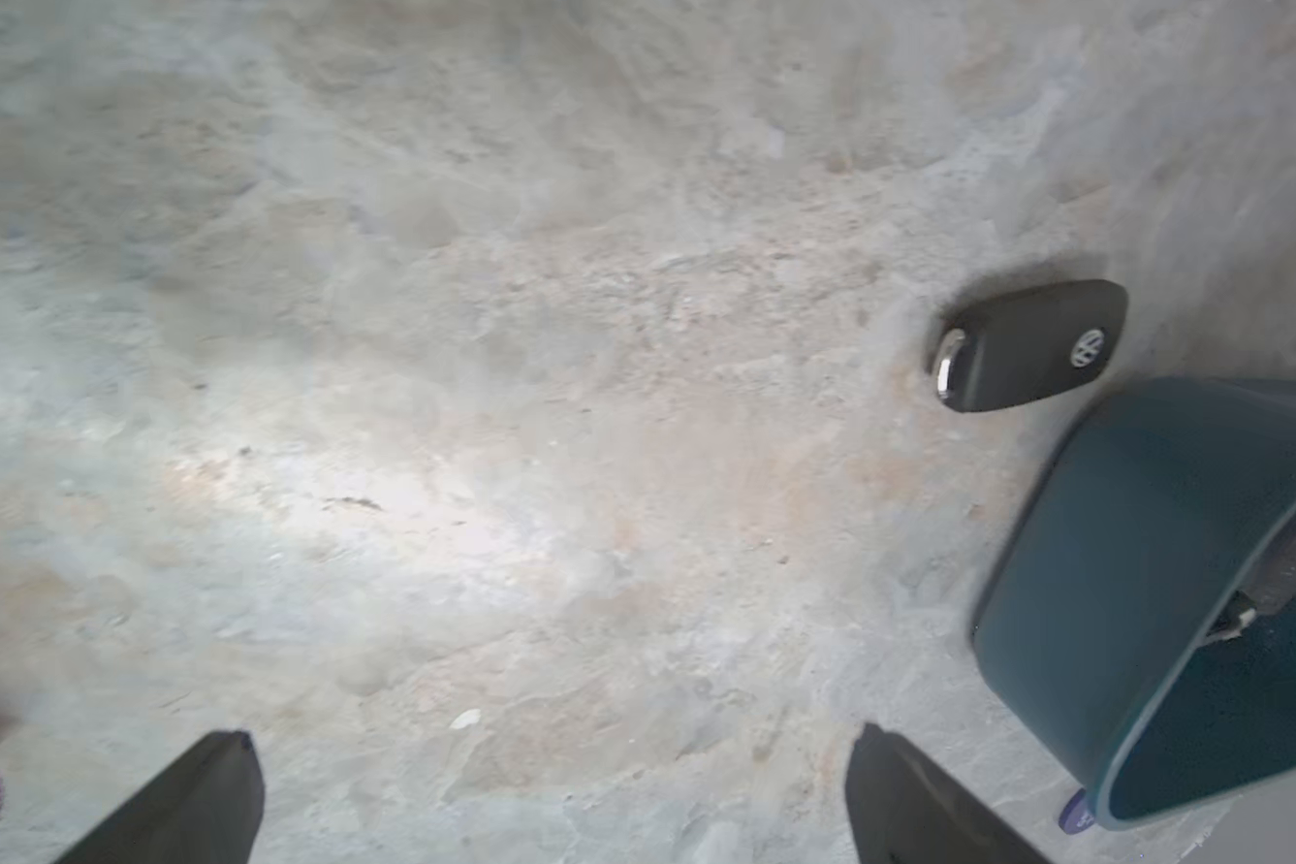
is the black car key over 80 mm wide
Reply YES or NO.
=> NO
